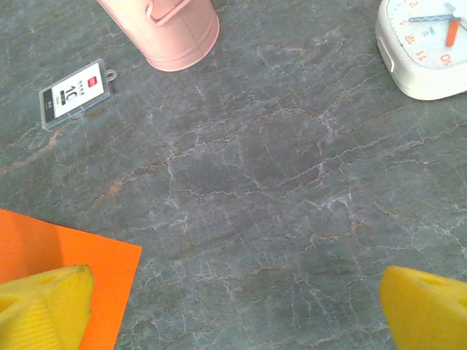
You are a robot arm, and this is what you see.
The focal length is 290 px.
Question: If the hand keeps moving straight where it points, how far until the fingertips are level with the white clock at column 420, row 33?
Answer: About 6.4 inches.

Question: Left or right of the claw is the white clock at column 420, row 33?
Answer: Right.

